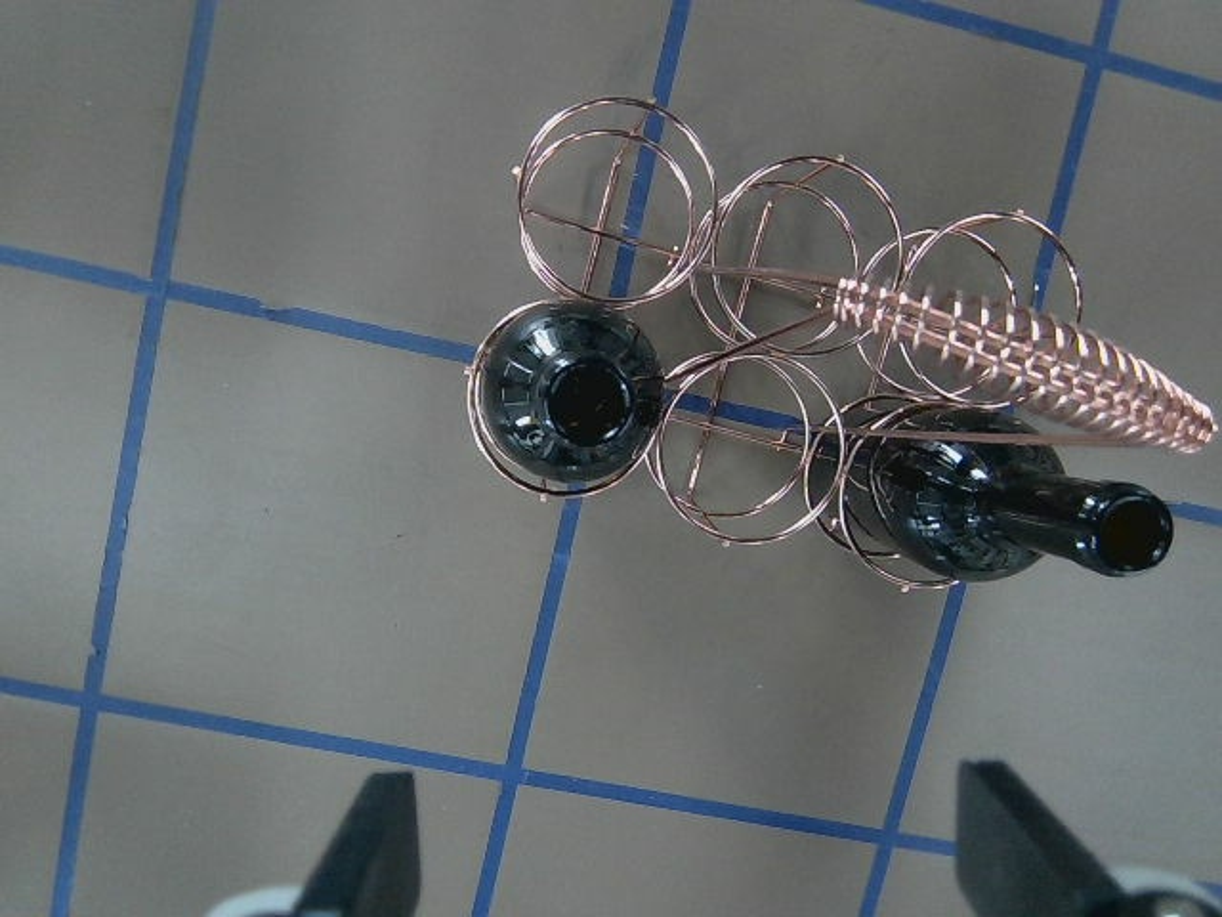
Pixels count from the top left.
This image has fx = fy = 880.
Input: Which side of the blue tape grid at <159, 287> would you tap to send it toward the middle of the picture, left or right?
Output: left
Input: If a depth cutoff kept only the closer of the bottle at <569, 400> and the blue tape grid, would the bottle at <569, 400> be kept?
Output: yes
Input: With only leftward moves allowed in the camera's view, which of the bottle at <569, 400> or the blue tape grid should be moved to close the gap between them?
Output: the bottle
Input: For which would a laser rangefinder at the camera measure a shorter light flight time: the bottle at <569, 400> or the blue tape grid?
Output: the bottle
